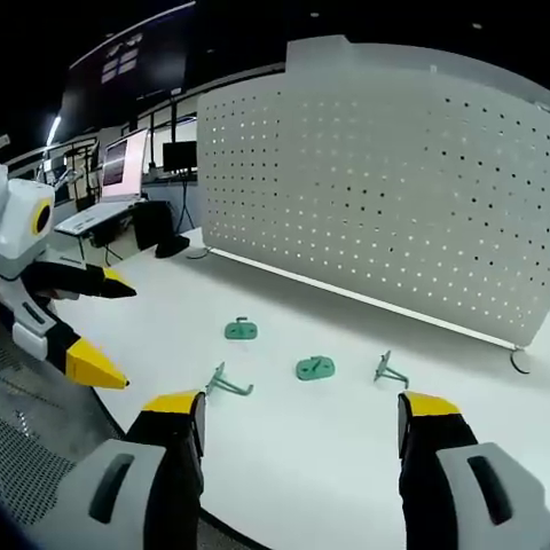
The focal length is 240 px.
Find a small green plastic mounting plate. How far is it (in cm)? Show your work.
Location: (317, 367)
Edge pixels: (295, 371), (334, 364)
Apparent size = sqrt((334 - 295)**2 + (371 - 364)**2) = 40 px
Physical size ~ 4.5 cm
Depth = focal length * physical size / apparent size = 240 * 4.5 / 40 = 27.0 cm
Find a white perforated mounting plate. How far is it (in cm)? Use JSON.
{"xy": [414, 189], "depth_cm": 28.3}
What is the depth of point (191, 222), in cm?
231.3
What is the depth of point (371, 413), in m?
0.220
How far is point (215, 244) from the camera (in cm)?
53.6
